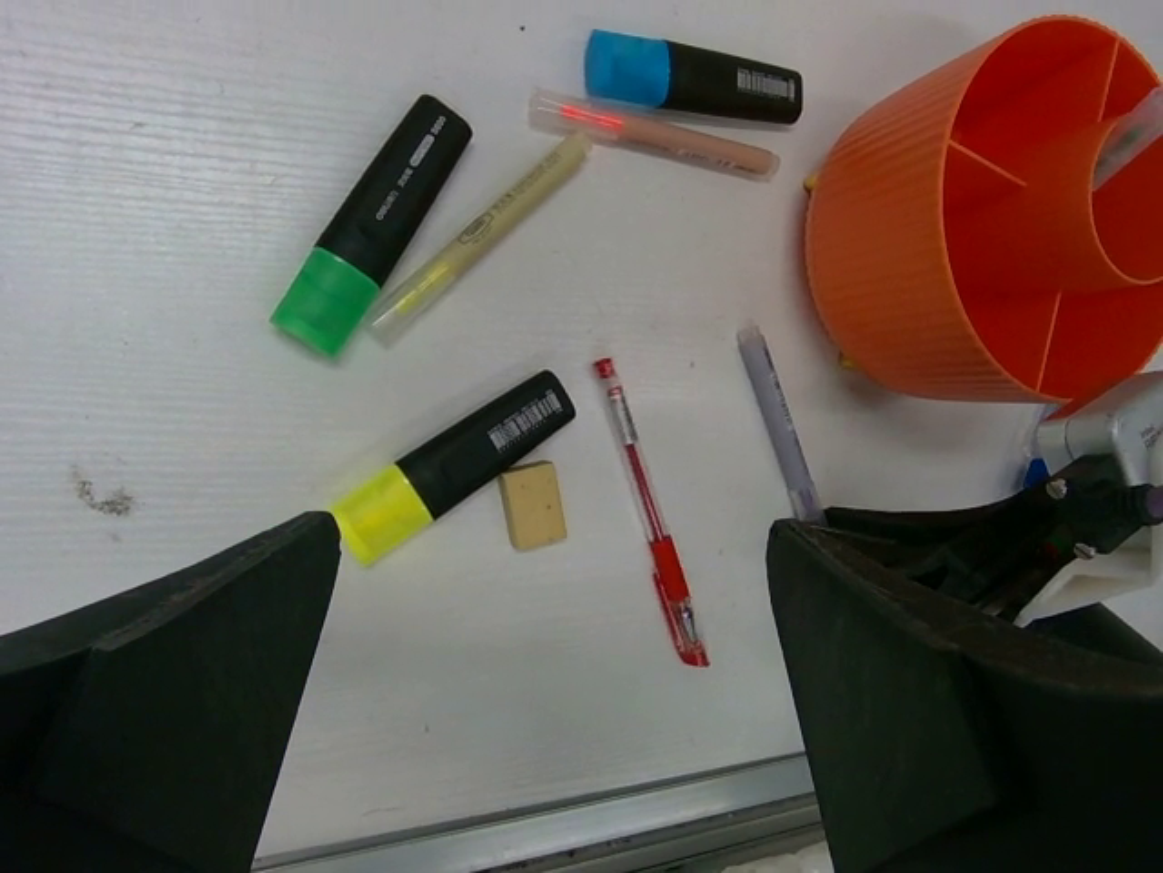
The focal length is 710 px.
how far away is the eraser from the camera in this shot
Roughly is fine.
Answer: about 29 cm
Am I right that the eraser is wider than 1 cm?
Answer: yes
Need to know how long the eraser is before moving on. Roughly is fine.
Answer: about 3 cm
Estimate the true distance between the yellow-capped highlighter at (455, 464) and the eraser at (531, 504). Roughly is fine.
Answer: about 4 cm
